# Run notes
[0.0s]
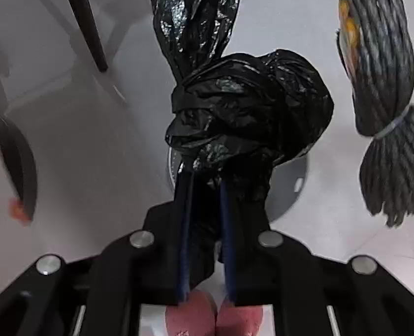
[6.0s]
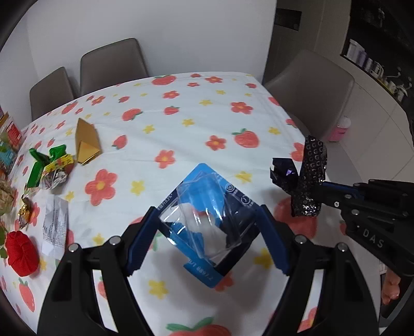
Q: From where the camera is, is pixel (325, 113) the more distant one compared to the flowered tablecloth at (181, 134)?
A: Yes
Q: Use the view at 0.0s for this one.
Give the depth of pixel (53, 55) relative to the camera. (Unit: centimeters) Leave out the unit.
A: 73.6
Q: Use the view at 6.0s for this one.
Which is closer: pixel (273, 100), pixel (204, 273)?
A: pixel (204, 273)
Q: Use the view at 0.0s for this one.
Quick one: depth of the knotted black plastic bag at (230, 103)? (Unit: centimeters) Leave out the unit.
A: 11.3
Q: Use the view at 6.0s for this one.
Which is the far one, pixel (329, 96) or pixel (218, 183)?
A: pixel (329, 96)
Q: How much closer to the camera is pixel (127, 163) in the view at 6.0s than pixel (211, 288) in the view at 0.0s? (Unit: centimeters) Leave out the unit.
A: 47.1
